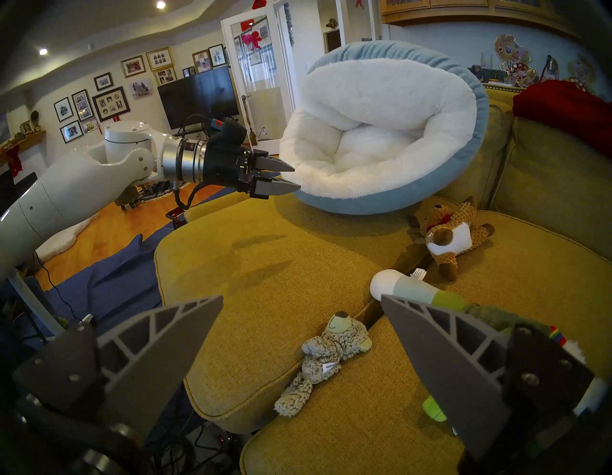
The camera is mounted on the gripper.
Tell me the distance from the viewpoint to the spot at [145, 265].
Maybe 169.3 cm.
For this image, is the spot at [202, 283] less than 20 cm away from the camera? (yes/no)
No.
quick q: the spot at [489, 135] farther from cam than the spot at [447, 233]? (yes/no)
Yes.
